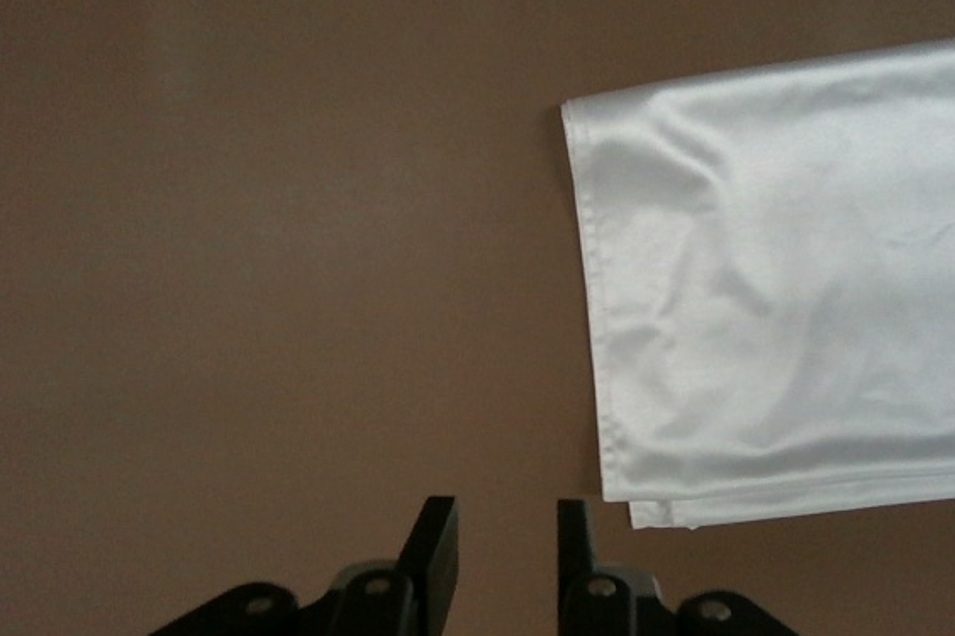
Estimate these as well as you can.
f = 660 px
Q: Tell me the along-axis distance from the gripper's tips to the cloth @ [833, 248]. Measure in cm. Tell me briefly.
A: Still 35.1cm.
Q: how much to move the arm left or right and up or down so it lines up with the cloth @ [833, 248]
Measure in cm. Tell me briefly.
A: Move 23.2cm right and 7.8cm up.
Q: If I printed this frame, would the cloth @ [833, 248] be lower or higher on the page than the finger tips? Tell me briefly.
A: In the frame, the cloth @ [833, 248] appears higher than the finger tips.
